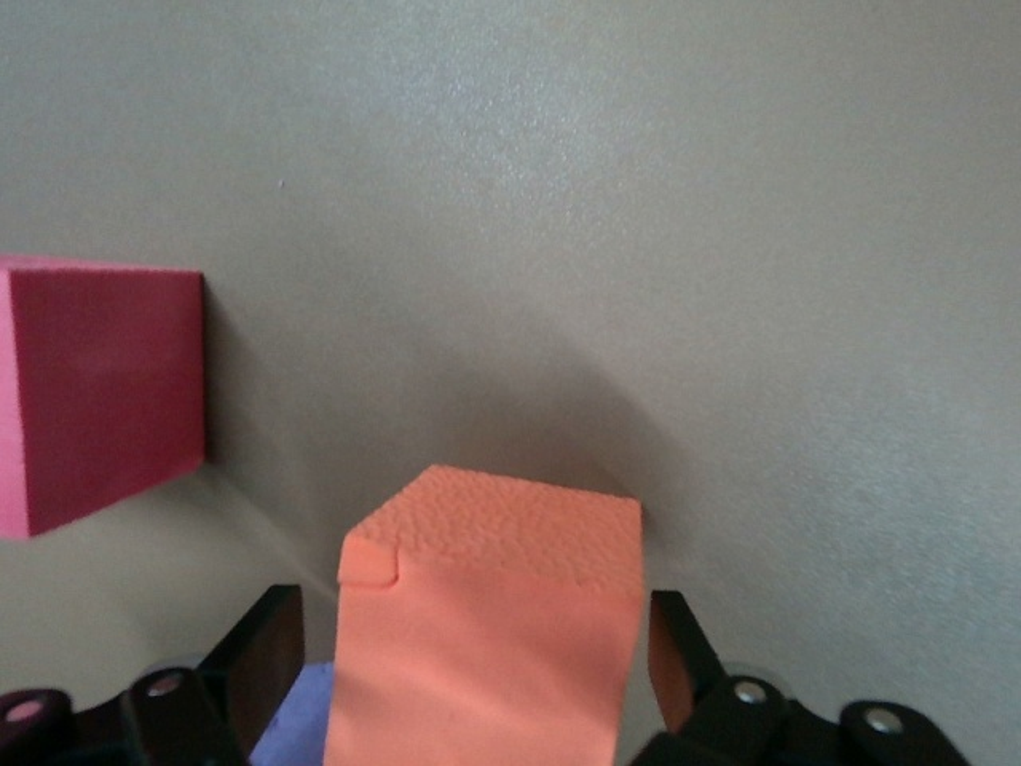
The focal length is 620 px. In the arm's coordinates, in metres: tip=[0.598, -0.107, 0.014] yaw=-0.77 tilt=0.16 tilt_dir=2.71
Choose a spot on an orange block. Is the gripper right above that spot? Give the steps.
Orange block: at (487, 639)
Going straight down, the gripper lands at: (476, 623)
Offset right in the picture: about 0.011 m
Offset up in the picture: about 0.020 m (measured in the arm's xy plane; from this camera angle, the point appears below the landing spot)
Picture right, in the arm's axes = (cos(yaw), sin(yaw)) = (cos(-0.77), sin(-0.77)) = (0.718, -0.696)
Picture up, in the arm's axes = (-sin(yaw), cos(yaw)) = (0.696, 0.718)
Move = offset right * picture right + offset up * picture up = 0.011 * (0.718, -0.696) + 0.020 * (0.696, 0.718) = (0.022, 0.007) m
Target = tip + move = (0.598, -0.107) + (0.022, 0.007) = (0.620, -0.100) m
Length of the move = sqrt(0.022^2 + 0.007^2) = 0.023 m
Lined up (within 0.02 m)? 0.023 >= 0.02, so no
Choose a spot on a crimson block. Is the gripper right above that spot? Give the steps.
Crimson block: at (98, 391)
Going straight down, the gripper lands at: (476, 623)
Offset right in the picture: about -0.087 m
Offset up in the picture: about 0.066 m
Picture right, in the arm's axes = (cos(yaw), sin(yaw)) = (cos(-0.77), sin(-0.77)) = (0.718, -0.696)
Picture up, in the arm's axes = (-sin(yaw), cos(yaw)) = (0.696, 0.718)
Move = offset right * picture right + offset up * picture up = -0.087 * (0.718, -0.696) + 0.066 * (0.696, 0.718) = (-0.017, 0.108) m
Target = tip + move = (0.598, -0.107) + (-0.017, 0.108) = (0.581, 0.001) m
Length of the move = sqrt((-0.017)^2 + 0.108^2) = 0.109 m
Lined up (within 0.02 m)? 0.109 >= 0.02, so no
